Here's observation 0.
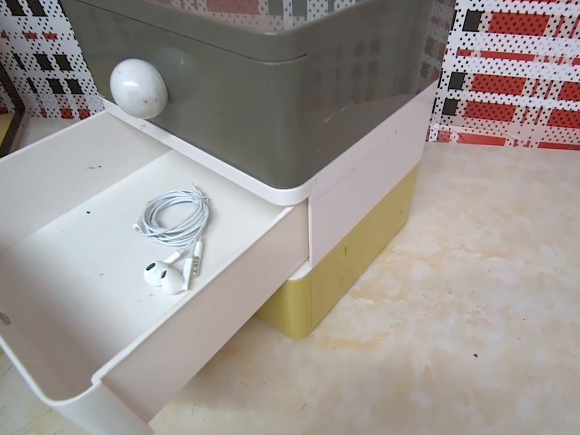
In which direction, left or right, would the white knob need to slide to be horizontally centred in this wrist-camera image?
right
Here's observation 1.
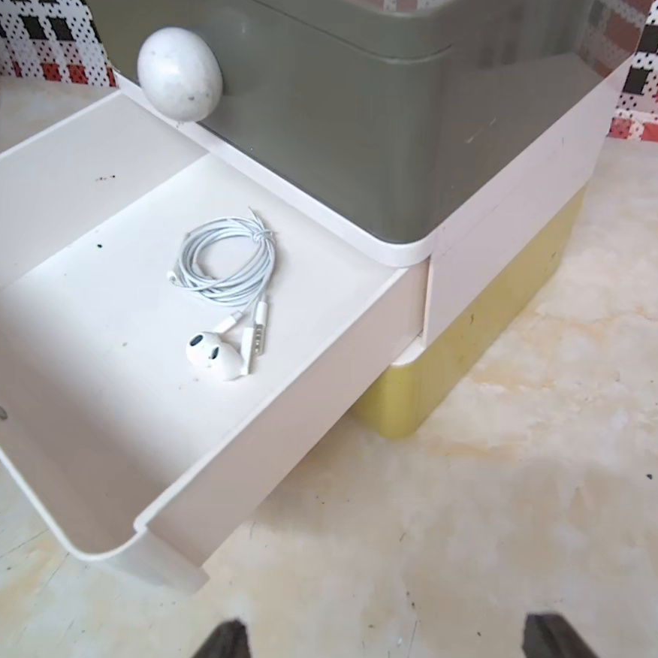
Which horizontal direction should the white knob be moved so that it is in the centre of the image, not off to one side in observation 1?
right
